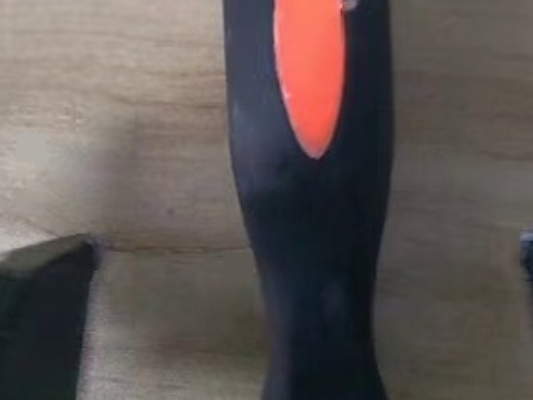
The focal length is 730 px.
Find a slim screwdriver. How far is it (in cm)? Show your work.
Pixel: (309, 73)
Edge pixels: (246, 224), (384, 219)
Size in pixels = √((384 − 246)² + (224 − 219)²) = 138 px
Physical size ≈ 2.1 cm
Depth = focal length × physical size ÷ size in pixels = 730 × 2.1 ÷ 138 = 11.1 cm
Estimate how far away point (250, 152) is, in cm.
11.1
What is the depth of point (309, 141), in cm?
10.7
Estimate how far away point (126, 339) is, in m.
0.121
